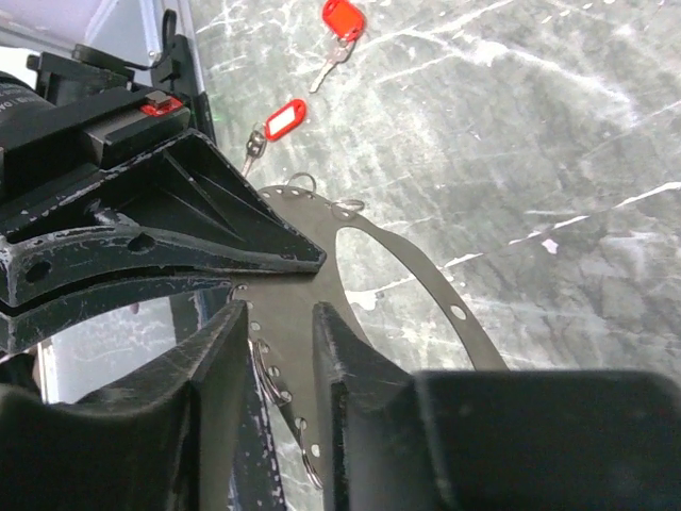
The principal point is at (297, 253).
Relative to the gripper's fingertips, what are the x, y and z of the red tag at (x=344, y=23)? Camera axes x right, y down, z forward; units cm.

(4.1, -19.3, 20.1)

